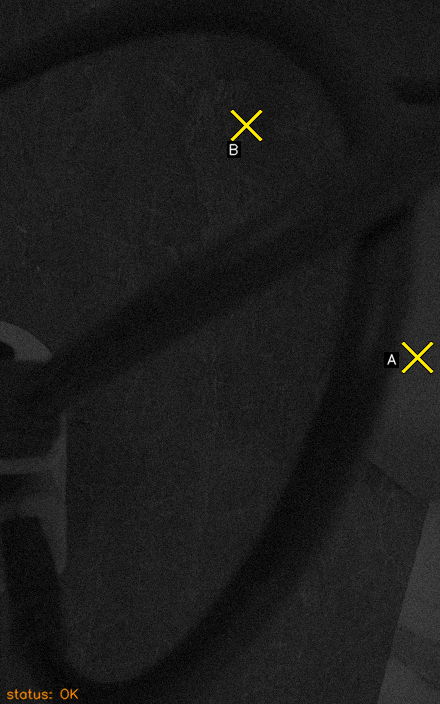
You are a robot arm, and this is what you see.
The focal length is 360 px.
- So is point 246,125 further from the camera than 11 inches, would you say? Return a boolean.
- False
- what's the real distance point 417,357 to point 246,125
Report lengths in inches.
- 6.0 inches.
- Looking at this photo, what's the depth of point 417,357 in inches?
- 7.8 inches.
